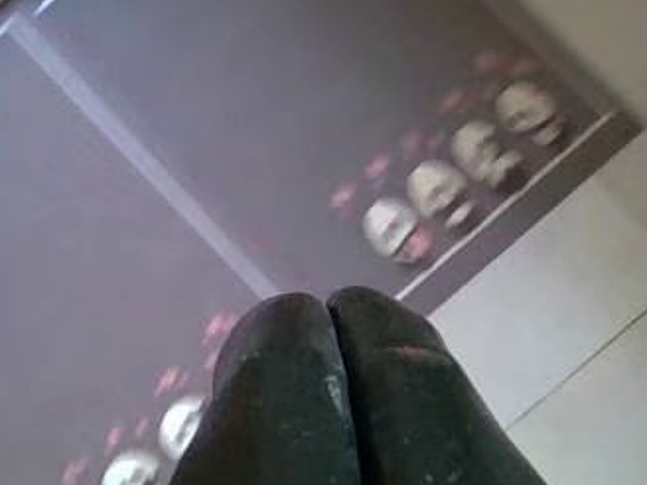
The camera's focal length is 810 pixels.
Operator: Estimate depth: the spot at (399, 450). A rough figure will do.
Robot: Approximately 0.06 meters.
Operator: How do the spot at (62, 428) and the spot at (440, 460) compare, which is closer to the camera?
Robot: The spot at (440, 460).
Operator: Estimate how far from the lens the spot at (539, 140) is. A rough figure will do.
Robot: Approximately 0.68 meters.
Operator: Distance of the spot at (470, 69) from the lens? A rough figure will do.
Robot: Approximately 0.69 meters.
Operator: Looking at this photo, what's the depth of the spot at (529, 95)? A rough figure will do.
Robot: Approximately 0.69 meters.
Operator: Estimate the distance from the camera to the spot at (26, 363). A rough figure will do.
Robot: Approximately 0.66 meters.
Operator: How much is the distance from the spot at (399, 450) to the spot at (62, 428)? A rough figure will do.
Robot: Approximately 0.65 meters.
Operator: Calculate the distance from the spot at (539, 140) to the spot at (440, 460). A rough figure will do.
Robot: Approximately 0.65 meters.
